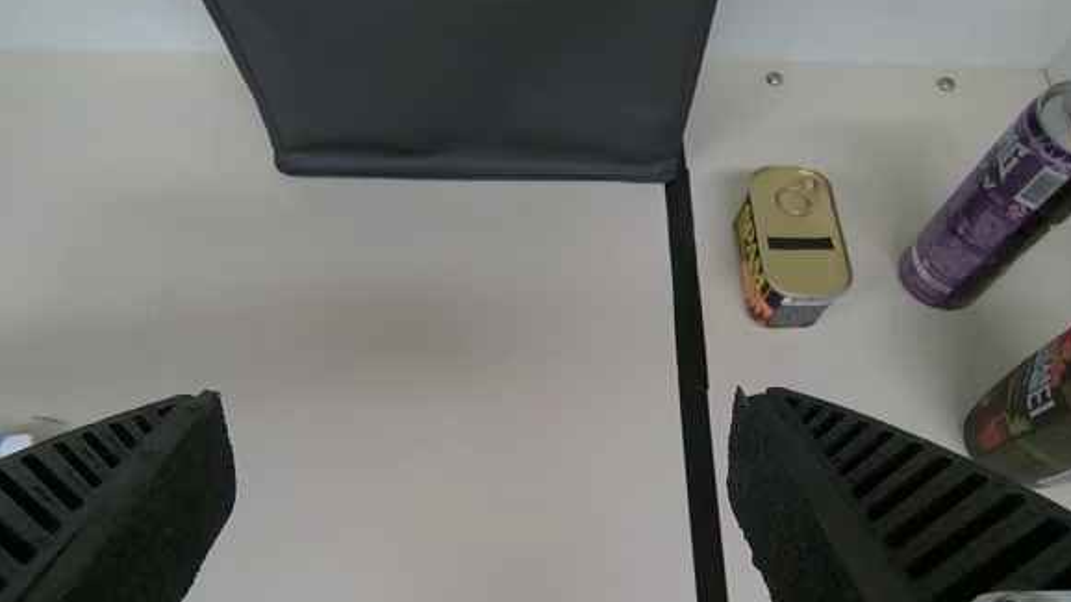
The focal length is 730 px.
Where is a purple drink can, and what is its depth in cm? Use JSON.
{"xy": [1060, 152], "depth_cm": 36.9}
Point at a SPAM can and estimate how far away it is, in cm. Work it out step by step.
Position in the image: (797, 271)
Edges: (782, 167), (803, 325)
Size in the image = √((803 - 782)² + (325 - 167)²) = 159 px
Actual size ≈ 10.8 cm
Depth = focal length · actual size / size in the image = 730 · 10.8 / 159 = 49.6 cm
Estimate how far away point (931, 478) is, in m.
0.087
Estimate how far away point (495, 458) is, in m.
0.450
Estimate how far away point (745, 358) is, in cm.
48.1
